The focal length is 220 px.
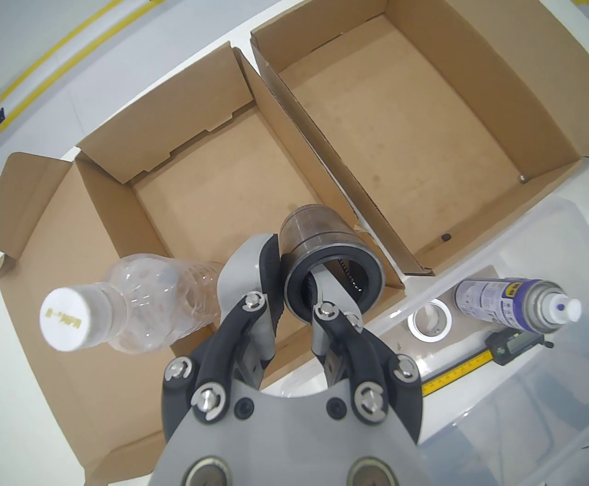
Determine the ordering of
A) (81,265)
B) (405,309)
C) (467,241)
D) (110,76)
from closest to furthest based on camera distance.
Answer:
(405,309)
(467,241)
(81,265)
(110,76)

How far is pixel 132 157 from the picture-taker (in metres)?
0.259

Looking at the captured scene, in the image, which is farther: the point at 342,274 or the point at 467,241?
the point at 467,241

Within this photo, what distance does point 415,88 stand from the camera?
27.6 centimetres

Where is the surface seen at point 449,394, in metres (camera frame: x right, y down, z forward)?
(0.188, 0.167, 0.245)

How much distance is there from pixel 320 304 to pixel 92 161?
323 mm

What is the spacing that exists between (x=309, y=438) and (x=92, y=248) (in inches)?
11.25

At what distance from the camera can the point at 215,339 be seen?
0.260ft

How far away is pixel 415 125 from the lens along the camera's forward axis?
272mm

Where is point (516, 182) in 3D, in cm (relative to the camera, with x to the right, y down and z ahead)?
(28.6, -9.0, 25.8)

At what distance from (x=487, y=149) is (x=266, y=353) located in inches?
14.05

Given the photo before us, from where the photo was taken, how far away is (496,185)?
260 mm

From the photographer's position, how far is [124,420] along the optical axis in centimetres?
23.8

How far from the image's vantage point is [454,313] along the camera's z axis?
25.2cm

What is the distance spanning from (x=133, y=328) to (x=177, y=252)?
17.5cm

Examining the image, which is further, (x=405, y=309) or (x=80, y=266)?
(x=80, y=266)

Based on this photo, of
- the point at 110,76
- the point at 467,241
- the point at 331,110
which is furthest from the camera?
the point at 110,76

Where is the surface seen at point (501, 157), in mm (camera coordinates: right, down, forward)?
(270, -121, 261)

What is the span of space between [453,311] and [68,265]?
459mm

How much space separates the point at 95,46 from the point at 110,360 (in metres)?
2.126

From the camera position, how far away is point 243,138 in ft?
0.935

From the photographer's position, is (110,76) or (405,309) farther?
(110,76)

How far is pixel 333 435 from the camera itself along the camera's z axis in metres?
0.053
